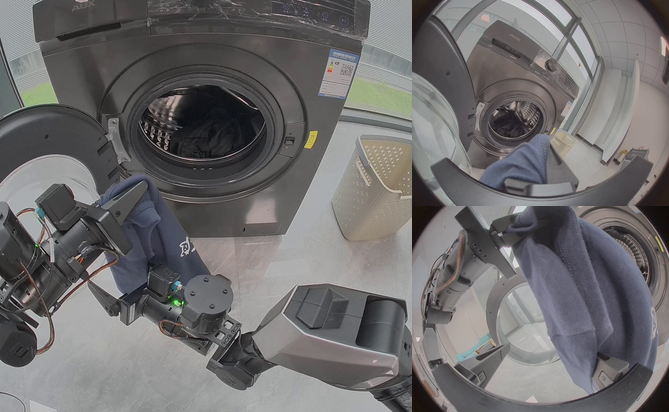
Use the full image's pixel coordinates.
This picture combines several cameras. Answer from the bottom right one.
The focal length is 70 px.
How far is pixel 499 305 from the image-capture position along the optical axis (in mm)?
253

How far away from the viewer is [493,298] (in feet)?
0.813

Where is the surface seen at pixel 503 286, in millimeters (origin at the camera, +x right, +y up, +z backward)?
(-146, 85, -244)

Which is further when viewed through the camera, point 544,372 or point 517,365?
point 517,365

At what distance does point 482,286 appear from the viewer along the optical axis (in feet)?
9.540

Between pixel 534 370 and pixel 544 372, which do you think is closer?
pixel 544 372

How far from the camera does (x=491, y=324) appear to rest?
25.9 centimetres

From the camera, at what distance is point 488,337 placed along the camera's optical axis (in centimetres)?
242.6

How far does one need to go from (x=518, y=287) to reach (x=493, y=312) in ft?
0.487

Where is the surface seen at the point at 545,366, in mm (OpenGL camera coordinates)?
(37, -529, -527)

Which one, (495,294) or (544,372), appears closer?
(495,294)

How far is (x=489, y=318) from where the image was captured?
0.837 feet

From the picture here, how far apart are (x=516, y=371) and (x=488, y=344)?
2.129 meters

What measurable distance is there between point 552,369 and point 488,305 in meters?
0.637

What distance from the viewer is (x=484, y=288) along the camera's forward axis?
3127 millimetres

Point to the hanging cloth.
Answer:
[583, 294]

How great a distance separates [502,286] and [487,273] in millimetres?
3506

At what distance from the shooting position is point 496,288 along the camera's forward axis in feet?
0.800
